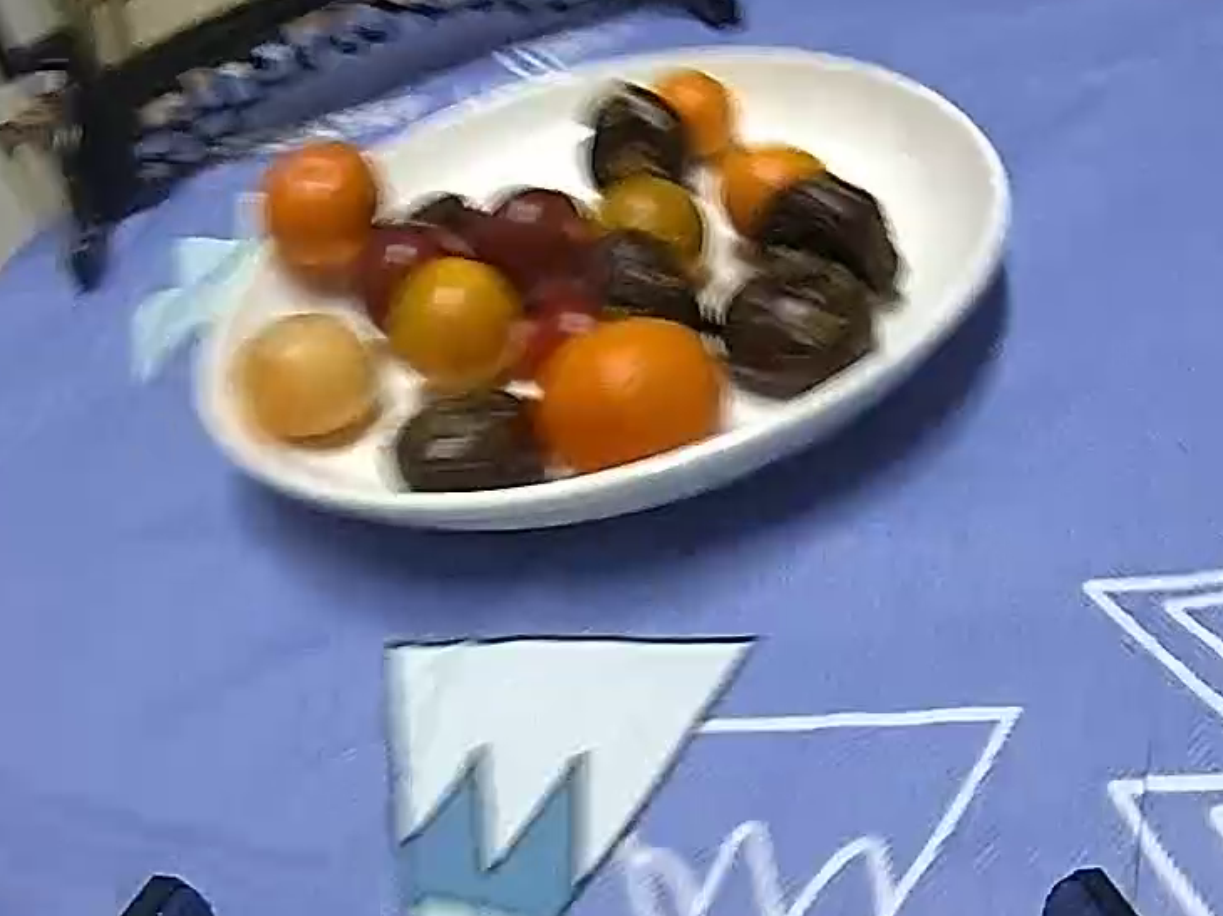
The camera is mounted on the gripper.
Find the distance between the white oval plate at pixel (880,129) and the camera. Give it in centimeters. 32cm
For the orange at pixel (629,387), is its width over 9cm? No
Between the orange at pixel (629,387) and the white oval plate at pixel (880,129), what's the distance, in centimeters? 17cm
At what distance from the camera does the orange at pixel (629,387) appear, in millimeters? 224mm
